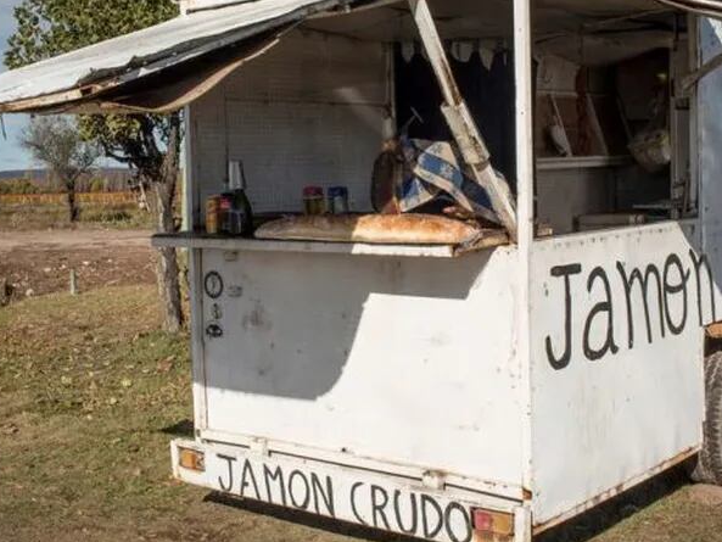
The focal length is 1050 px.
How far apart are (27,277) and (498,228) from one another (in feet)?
54.5

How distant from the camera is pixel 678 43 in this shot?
578cm

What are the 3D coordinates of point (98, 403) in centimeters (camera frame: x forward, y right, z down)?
(857, -214, 108)

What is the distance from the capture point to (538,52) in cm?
648

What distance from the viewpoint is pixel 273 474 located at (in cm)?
481

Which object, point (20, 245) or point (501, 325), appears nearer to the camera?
point (501, 325)

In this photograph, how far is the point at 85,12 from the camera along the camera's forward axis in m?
9.75

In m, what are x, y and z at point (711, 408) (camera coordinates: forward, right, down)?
(5.57, 1.84, 0.72)

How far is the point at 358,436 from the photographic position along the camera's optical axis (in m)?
4.80

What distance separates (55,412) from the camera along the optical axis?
27.4 ft

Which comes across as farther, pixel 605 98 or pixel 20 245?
pixel 20 245

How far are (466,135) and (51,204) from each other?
42.5 metres

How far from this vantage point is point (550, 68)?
654 cm

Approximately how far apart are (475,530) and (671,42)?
3.25 meters

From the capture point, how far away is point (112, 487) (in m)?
6.36

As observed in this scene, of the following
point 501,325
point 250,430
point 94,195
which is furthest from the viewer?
point 94,195

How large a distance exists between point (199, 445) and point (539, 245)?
1970 mm

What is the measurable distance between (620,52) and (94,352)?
21.1ft

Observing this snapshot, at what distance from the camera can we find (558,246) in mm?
4301

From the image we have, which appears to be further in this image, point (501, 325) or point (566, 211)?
point (566, 211)

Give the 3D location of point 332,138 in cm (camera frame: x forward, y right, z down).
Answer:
(597, -16, -75)

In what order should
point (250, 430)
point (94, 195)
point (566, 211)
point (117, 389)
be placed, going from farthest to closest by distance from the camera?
point (94, 195) > point (117, 389) > point (566, 211) > point (250, 430)

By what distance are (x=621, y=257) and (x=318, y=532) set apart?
6.94ft
